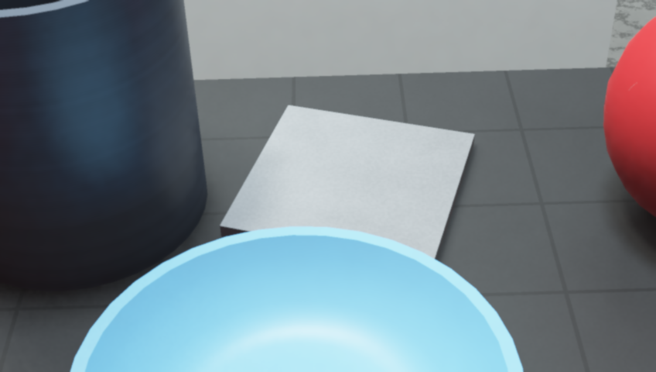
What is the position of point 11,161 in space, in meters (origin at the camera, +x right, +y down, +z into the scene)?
(-0.072, -0.006, 0.239)

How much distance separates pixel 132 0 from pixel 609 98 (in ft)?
0.392

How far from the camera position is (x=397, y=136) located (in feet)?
1.001

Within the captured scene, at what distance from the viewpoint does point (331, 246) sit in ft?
0.814

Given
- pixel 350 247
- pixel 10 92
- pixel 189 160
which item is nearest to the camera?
pixel 10 92

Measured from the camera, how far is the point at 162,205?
0.264m

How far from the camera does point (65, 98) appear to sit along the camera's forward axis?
0.756 ft

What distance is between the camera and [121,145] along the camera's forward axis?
245 mm

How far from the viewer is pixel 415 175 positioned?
0.291m

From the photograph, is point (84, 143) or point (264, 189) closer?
point (84, 143)

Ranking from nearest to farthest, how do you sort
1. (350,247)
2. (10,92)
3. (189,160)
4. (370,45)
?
(10,92)
(350,247)
(189,160)
(370,45)

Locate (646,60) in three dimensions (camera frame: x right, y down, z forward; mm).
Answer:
(76, -30, 251)

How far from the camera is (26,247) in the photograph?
25.6 centimetres

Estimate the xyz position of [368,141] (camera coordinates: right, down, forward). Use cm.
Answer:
(1.2, -1.3, 30.4)

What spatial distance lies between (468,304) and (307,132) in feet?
0.310

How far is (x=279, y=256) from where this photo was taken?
9.80 inches

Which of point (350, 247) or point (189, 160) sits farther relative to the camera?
point (189, 160)

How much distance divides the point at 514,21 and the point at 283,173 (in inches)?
16.52

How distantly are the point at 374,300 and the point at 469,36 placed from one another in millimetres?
463

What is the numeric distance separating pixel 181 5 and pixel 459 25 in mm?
449

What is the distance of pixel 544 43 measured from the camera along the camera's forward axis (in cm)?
68.9

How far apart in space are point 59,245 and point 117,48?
5.4cm
